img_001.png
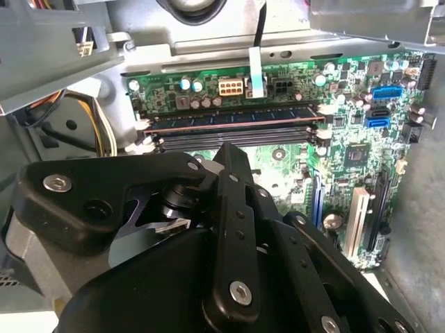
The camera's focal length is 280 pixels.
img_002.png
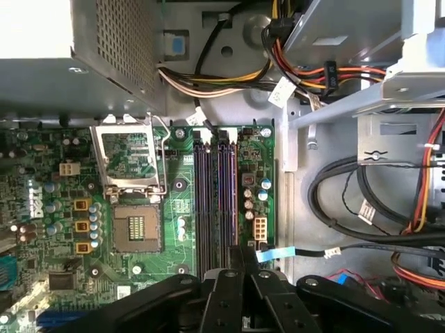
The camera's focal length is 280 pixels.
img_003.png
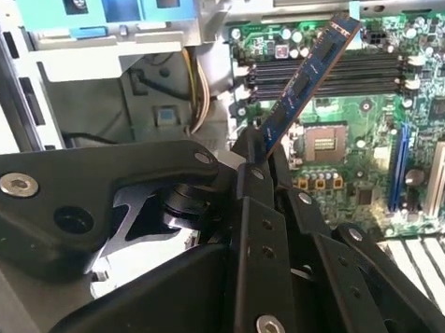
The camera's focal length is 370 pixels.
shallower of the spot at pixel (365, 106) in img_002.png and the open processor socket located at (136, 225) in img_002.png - the spot at pixel (365, 106) in img_002.png
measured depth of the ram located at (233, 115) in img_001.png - 21.7 cm
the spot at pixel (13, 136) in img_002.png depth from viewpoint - 22.7 cm
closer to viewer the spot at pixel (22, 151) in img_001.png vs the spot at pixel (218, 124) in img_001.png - the spot at pixel (218, 124) in img_001.png
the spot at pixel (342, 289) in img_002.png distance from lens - 10.1 cm
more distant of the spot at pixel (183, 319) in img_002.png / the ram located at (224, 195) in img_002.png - the ram located at (224, 195) in img_002.png
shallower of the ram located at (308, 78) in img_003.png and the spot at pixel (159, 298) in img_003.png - the spot at pixel (159, 298) in img_003.png
